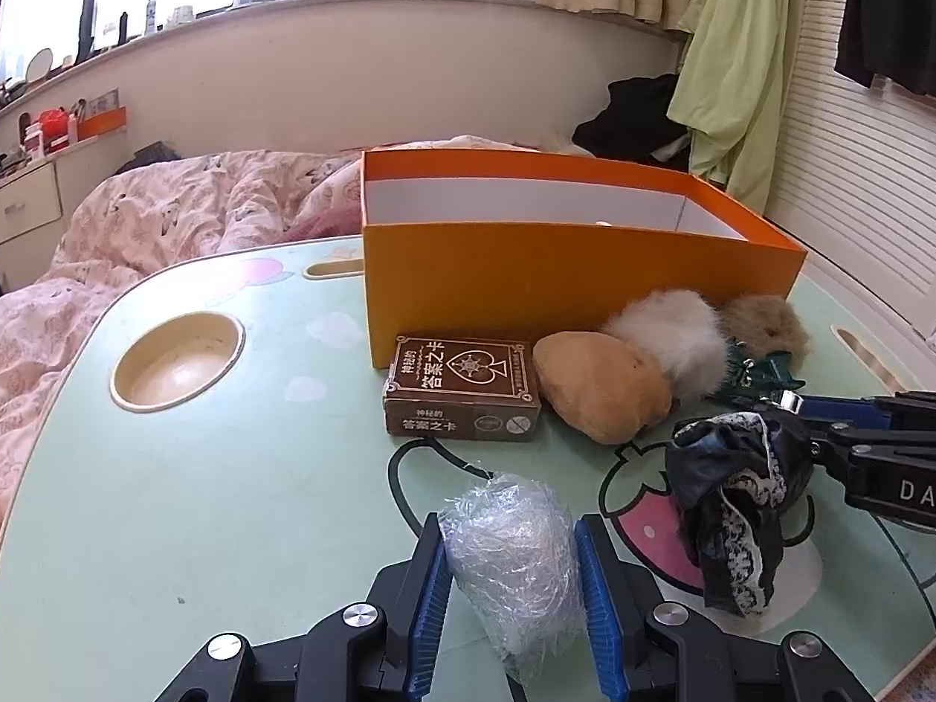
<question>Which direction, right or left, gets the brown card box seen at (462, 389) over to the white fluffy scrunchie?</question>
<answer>right</answer>
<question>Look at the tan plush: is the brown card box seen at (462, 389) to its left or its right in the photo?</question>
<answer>left</answer>
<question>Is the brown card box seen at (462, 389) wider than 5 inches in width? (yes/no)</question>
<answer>no</answer>
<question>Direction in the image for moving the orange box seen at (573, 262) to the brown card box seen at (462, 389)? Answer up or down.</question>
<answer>down</answer>
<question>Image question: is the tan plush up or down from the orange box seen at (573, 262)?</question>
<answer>down</answer>
